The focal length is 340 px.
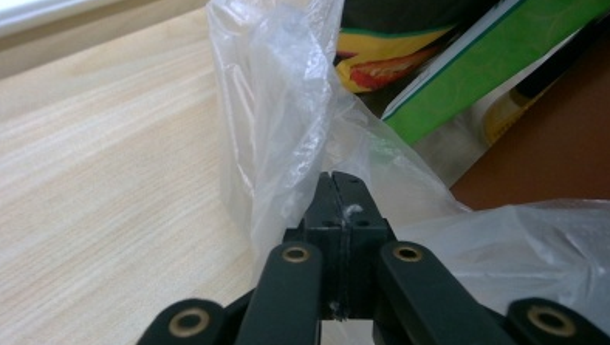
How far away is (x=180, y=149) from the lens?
0.166 metres

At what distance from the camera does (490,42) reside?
11.9 cm

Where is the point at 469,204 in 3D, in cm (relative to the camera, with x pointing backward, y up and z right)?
(-17.3, -1.7, 8.5)

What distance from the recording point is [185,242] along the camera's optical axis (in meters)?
0.143

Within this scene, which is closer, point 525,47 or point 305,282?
point 305,282

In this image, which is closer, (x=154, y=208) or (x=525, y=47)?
(x=525, y=47)

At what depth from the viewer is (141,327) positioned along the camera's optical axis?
0.406 feet

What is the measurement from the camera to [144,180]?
154 millimetres

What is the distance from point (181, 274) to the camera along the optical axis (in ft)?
0.446

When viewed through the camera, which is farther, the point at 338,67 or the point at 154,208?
the point at 338,67

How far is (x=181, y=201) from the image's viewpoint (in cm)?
15.2

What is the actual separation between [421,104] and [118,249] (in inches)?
5.73

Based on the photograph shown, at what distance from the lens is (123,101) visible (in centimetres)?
17.4

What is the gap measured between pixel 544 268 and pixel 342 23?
0.148 meters

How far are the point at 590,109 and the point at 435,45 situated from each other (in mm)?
73

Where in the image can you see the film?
[285, 138]

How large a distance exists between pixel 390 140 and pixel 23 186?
0.565 feet

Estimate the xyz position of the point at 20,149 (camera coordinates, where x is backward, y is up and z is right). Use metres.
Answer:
(-0.151, 0.011, -0.129)
